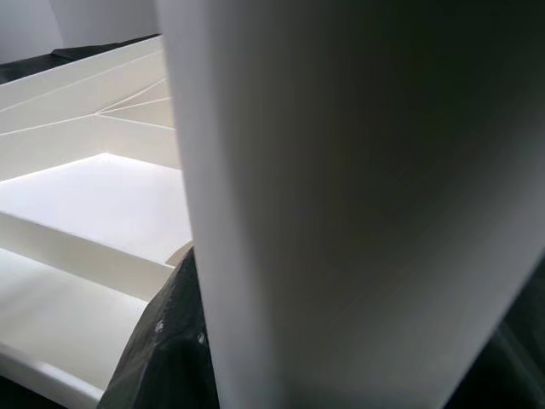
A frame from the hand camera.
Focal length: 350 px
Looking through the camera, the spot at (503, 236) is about 6.4 centimeters away.
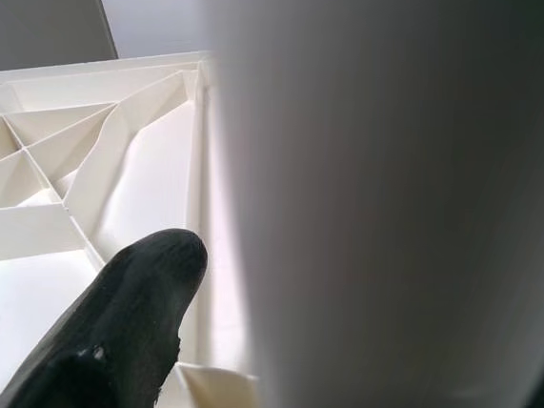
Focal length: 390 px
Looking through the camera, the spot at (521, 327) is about 8.6 centimeters away.
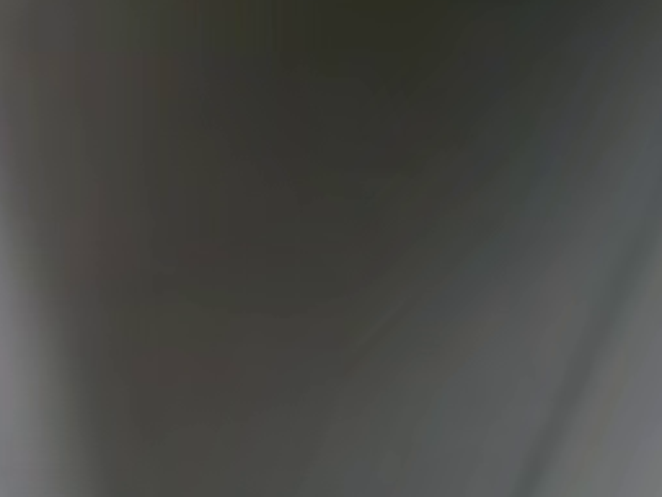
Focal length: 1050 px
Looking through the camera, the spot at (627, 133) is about 5.5 centimeters away.
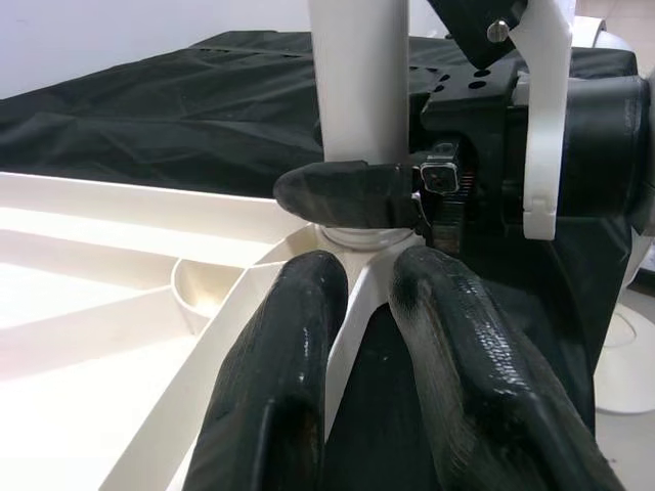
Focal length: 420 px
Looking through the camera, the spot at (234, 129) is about 35.5 centimeters away.
